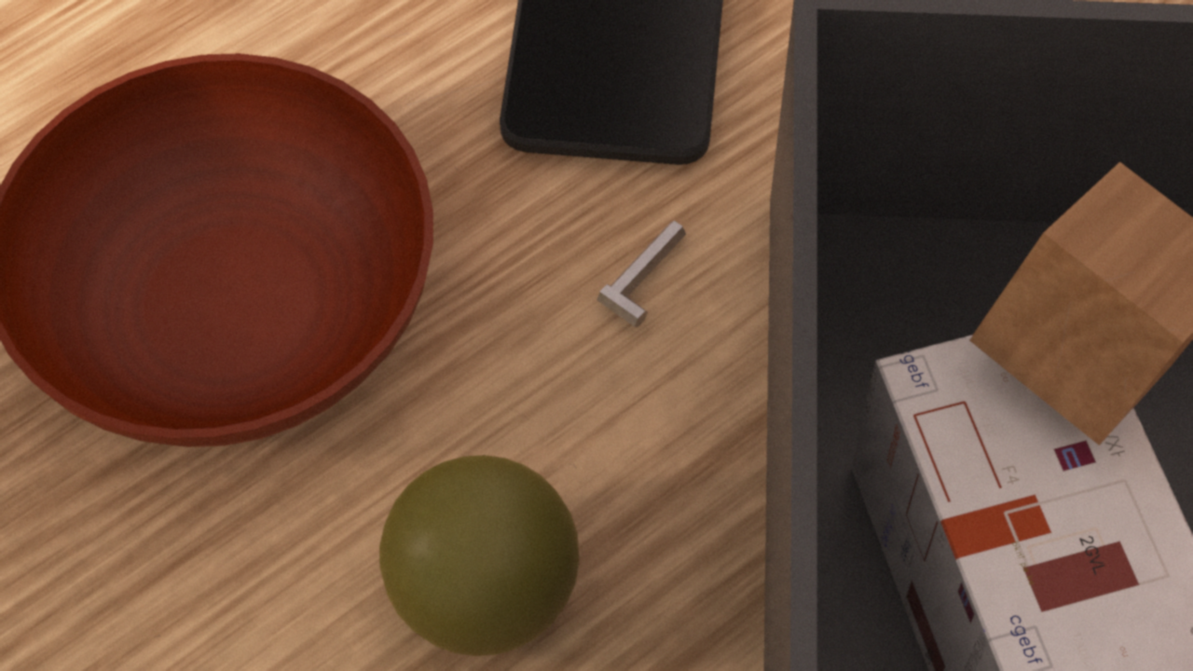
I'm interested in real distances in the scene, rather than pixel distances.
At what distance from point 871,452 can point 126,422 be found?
0.237 m

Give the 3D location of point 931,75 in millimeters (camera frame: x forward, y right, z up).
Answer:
(660, 108, 84)

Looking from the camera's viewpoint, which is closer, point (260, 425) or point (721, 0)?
point (260, 425)

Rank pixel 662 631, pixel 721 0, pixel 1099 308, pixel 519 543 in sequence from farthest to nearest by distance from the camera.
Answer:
pixel 721 0, pixel 662 631, pixel 519 543, pixel 1099 308

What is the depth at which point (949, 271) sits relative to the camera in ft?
2.372

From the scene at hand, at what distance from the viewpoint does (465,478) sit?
623mm

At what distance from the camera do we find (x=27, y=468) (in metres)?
0.692

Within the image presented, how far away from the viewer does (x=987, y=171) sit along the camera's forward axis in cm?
70.6

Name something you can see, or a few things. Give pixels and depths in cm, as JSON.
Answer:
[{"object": "cube", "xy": [1098, 304], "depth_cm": 56.7}, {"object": "hex key", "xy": [637, 274], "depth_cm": 72.0}]

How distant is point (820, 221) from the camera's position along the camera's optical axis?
2.408 feet

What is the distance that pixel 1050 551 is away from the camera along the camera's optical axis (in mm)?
588

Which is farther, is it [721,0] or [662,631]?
[721,0]

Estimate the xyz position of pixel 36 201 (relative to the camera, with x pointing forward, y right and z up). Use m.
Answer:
(0.706, -0.194, 0.046)

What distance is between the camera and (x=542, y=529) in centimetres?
62.0

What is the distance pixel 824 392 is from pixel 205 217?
0.756 ft

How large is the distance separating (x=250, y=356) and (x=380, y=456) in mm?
60

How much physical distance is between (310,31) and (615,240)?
0.150m

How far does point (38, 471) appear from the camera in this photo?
2.270 feet
